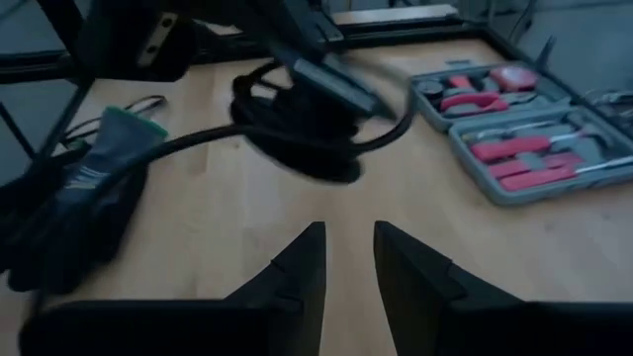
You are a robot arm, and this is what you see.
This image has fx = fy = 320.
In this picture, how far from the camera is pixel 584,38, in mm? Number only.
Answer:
2414
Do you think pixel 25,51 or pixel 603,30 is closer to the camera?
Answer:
pixel 25,51
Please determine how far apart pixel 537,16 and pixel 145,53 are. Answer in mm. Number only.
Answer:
3441
